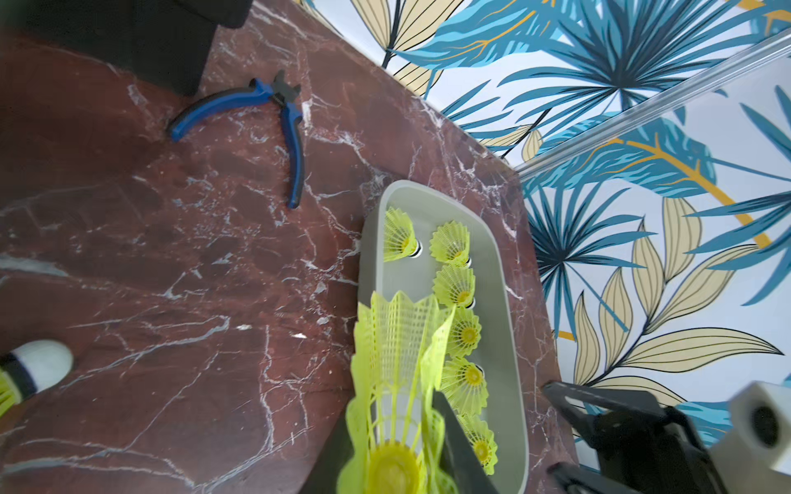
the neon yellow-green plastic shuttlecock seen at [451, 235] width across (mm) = 60
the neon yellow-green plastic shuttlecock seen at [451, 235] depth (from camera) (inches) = 16.9
